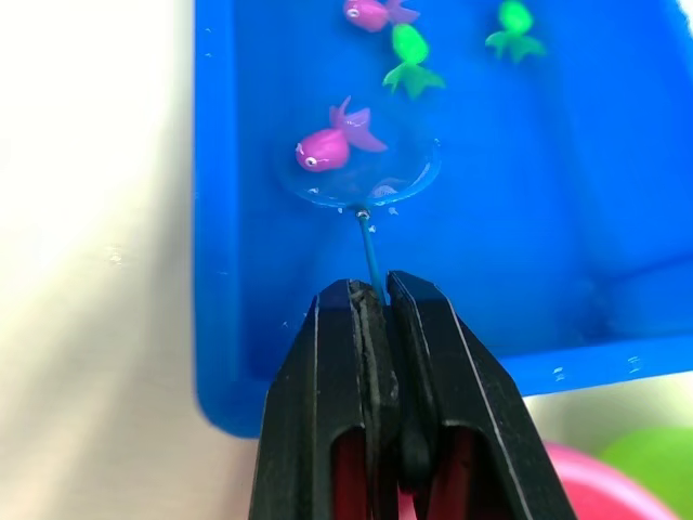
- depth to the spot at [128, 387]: 16.1 cm
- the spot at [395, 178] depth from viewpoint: 18.8 cm
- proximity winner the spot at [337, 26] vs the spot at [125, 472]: The spot at [125, 472]
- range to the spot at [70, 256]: 16.9 cm
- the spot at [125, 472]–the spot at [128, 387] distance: 3.0 cm
